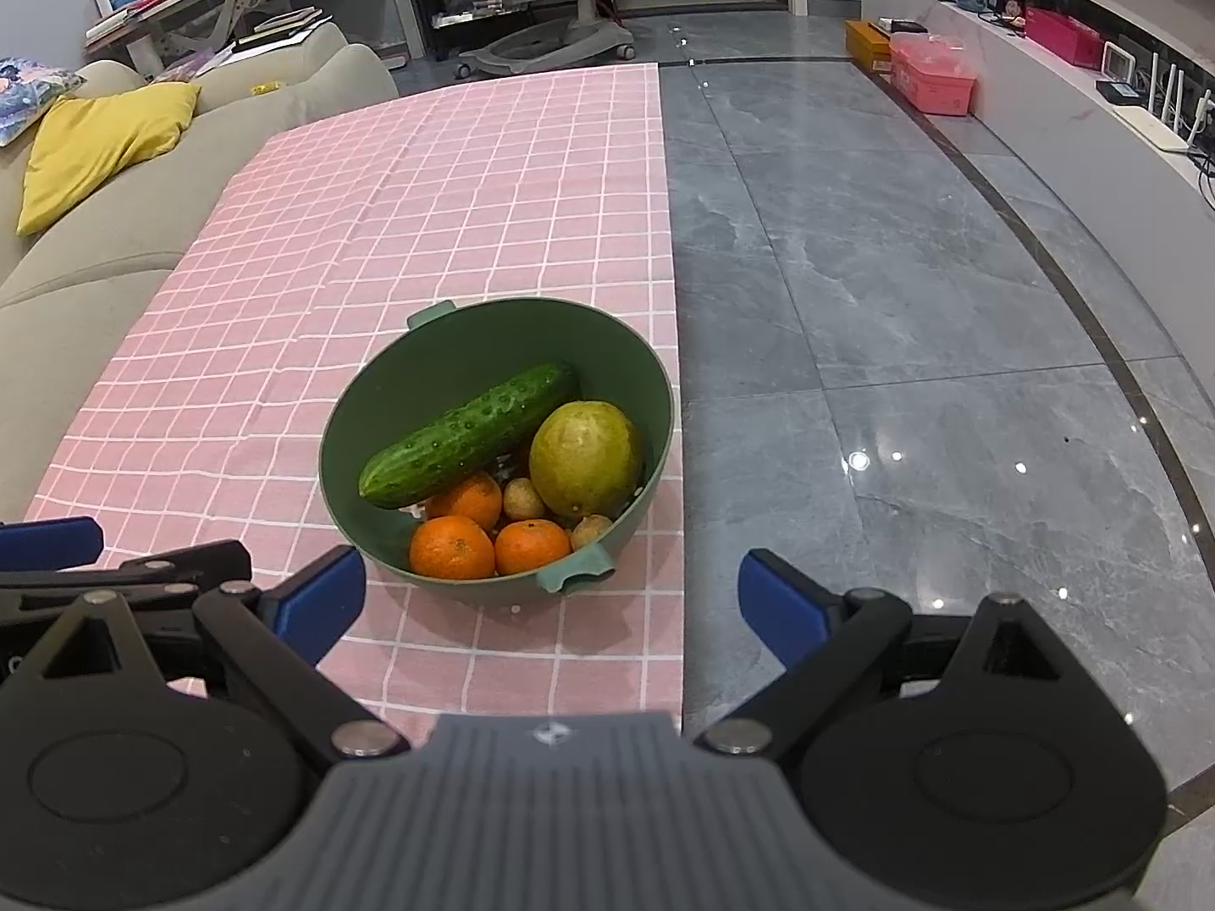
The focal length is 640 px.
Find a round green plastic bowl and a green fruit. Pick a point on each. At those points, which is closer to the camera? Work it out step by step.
Round green plastic bowl: pixel (452, 356), depth ≈ 41.0 cm
Green fruit: pixel (588, 447), depth ≈ 33.9 cm
Depths: 33.9 < 41.0
Closer to the camera: green fruit
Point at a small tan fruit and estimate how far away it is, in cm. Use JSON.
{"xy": [522, 505], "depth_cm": 36.5}
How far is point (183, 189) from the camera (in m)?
0.92
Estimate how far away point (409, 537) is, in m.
0.36
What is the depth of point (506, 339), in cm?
41.1
